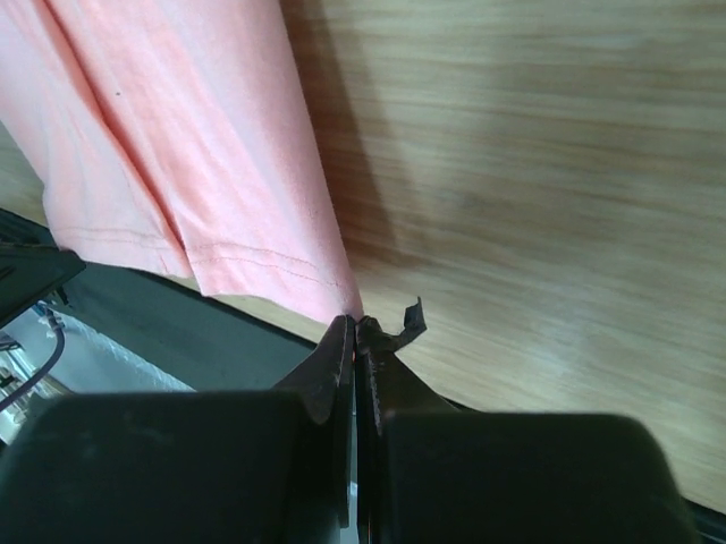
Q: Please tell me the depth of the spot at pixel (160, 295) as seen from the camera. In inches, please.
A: 10.9 inches.
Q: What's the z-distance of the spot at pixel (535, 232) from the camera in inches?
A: 4.8 inches.
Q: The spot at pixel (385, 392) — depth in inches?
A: 3.2 inches.
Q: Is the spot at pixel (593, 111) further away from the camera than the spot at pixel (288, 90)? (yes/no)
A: No.
